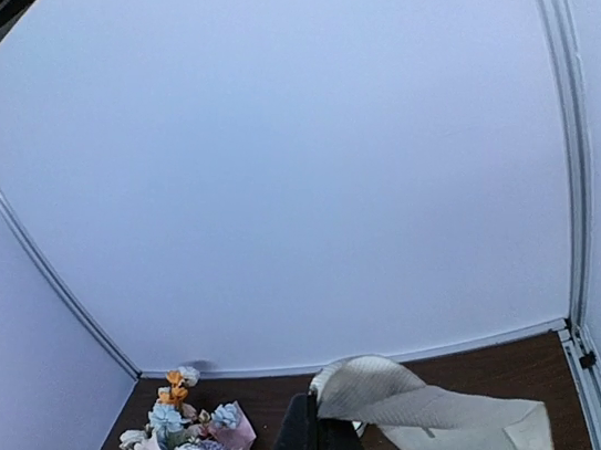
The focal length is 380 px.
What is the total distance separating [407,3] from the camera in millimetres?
396

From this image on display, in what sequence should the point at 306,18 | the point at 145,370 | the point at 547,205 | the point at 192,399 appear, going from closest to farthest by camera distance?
the point at 306,18
the point at 547,205
the point at 192,399
the point at 145,370

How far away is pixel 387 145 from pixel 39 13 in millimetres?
657

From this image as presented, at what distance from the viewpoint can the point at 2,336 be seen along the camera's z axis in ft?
2.328

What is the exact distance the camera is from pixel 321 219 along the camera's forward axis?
609 millimetres

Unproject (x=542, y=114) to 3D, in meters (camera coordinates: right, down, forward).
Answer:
(0.336, -0.151, 0.429)

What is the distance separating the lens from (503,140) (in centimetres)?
46.7

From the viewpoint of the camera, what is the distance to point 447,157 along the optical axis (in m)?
0.503

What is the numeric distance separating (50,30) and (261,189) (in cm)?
49.3

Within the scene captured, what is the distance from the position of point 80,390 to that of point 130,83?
2.813 feet

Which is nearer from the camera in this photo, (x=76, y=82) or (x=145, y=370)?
(x=76, y=82)

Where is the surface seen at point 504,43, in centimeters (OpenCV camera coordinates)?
(26.1, -23.1, 39.3)

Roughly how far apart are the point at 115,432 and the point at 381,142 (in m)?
0.954

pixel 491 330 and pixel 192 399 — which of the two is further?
pixel 192 399

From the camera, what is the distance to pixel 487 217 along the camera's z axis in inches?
21.17

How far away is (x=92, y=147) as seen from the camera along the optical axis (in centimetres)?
63.3

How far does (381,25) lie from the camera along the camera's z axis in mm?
421

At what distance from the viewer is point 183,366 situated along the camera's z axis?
0.930m

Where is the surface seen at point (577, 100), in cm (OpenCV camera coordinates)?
(37.0, -16.4, 38.7)

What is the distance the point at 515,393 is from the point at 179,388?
2.333ft

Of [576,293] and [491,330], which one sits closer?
[576,293]

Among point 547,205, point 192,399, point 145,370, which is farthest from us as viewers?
point 145,370

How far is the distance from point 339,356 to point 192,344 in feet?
1.235
